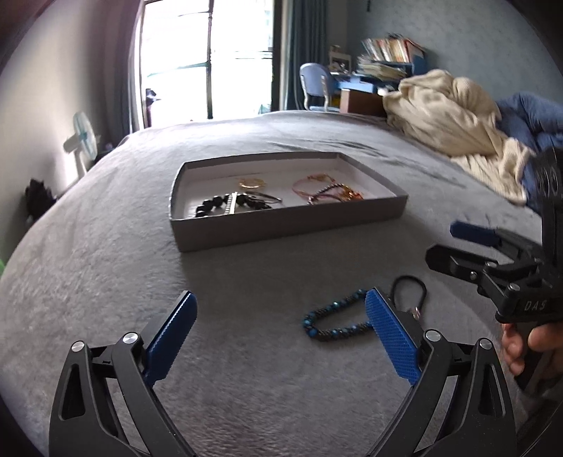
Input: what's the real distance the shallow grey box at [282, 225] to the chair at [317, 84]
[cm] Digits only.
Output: 149.4
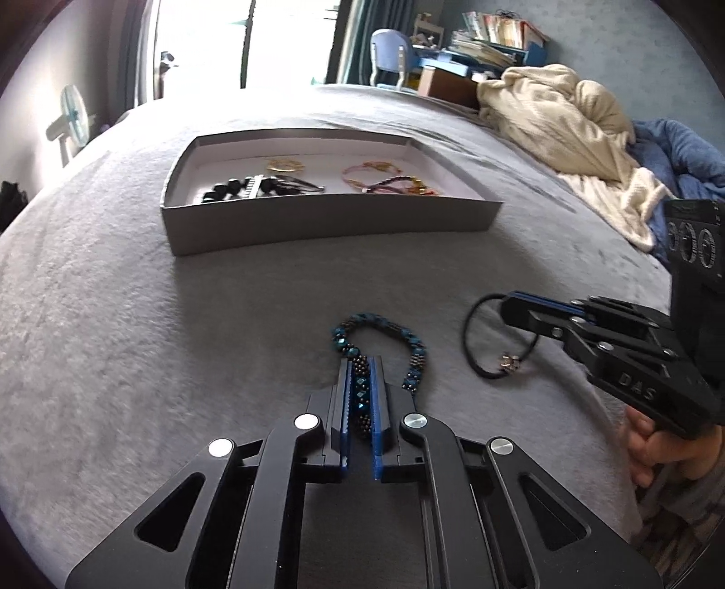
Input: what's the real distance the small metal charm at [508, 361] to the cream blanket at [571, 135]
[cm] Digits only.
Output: 101.2
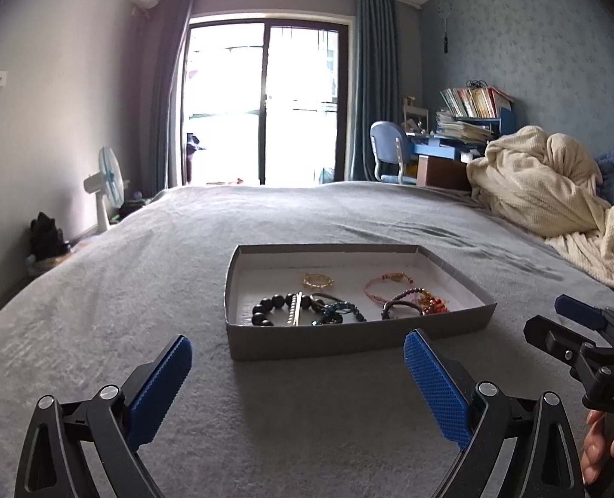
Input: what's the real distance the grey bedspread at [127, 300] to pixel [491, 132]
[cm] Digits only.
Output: 180.8
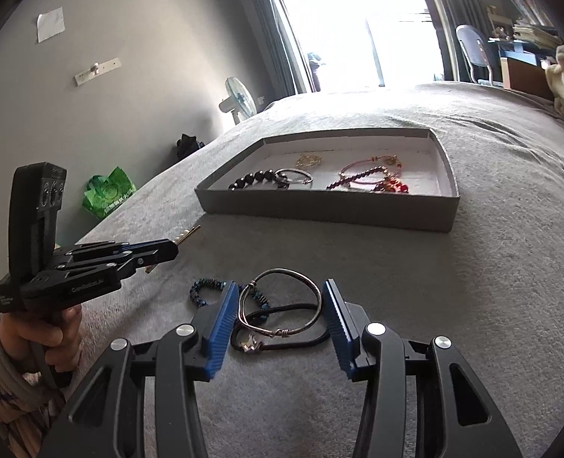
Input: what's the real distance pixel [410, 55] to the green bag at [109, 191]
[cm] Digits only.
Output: 296.3
